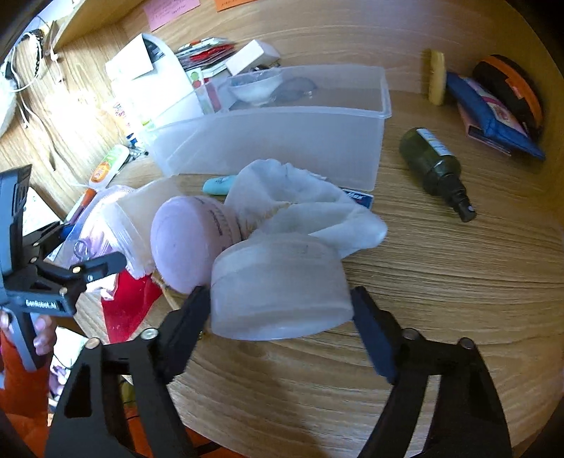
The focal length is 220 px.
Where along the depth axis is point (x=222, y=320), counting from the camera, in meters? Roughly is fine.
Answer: 0.08m.
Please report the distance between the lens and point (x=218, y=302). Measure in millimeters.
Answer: 81mm.
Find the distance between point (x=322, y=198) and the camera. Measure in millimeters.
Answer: 135mm.
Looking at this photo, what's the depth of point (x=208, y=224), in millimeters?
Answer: 112mm.
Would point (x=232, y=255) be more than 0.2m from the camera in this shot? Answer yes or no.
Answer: No.
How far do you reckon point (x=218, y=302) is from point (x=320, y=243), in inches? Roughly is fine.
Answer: 2in.
